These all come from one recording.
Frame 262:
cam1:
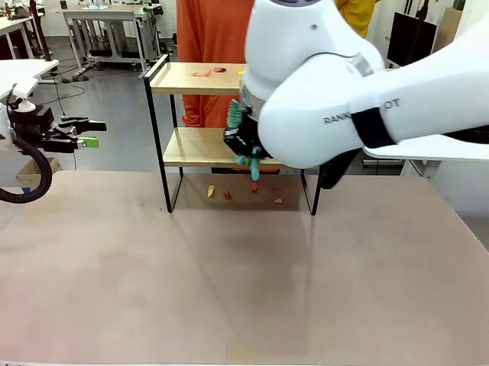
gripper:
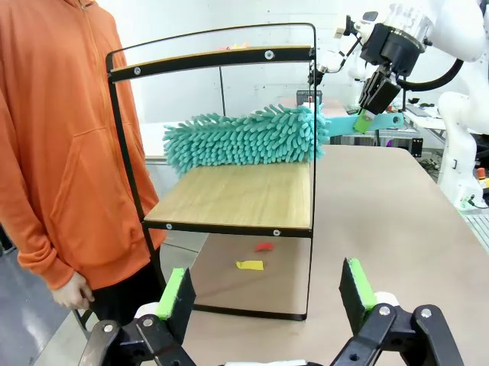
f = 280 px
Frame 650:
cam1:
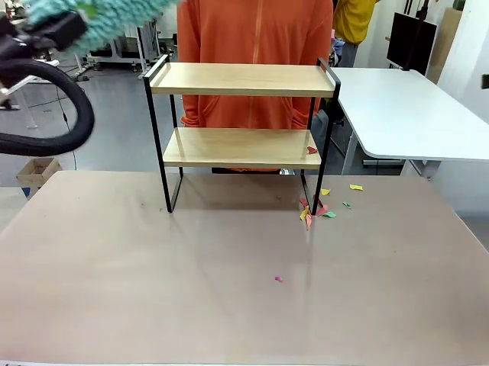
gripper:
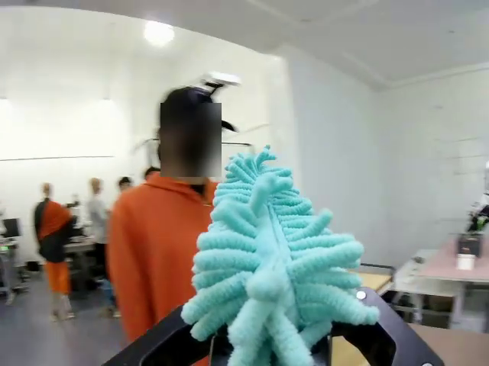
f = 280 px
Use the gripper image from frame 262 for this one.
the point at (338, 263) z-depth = 18 inches.
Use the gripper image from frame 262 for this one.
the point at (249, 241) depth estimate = 21 inches.
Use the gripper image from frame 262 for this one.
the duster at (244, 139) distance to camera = 18 inches.
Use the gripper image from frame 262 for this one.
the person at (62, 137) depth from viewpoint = 15 inches.
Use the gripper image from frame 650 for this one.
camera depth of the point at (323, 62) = 94 inches.
